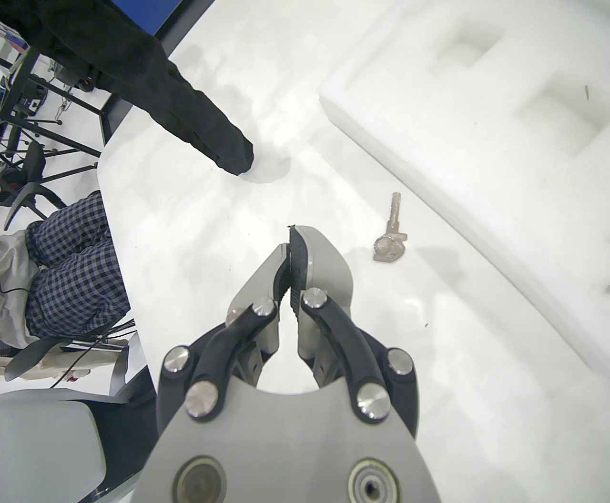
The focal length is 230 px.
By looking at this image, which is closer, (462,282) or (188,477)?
(188,477)

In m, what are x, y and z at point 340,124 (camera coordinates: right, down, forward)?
(0.045, -0.121, 0.227)

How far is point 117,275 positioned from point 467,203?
71.6 centimetres

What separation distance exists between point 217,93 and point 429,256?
362 mm

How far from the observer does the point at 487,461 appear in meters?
0.146

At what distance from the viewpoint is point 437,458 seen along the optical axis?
0.528 feet

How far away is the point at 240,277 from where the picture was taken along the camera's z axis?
26.8 cm

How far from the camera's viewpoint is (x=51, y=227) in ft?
2.057

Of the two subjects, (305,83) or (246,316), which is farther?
(305,83)

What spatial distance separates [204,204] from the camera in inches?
12.33

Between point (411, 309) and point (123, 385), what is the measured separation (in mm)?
948

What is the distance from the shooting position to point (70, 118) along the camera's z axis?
2239 mm

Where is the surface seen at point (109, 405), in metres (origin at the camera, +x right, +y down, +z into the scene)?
(-0.442, 0.386, 0.512)

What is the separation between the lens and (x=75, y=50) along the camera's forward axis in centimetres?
12.1

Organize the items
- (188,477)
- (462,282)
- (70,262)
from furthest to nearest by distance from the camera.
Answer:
(70,262), (462,282), (188,477)

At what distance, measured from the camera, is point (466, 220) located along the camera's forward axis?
151 mm

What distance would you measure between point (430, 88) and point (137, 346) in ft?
3.122
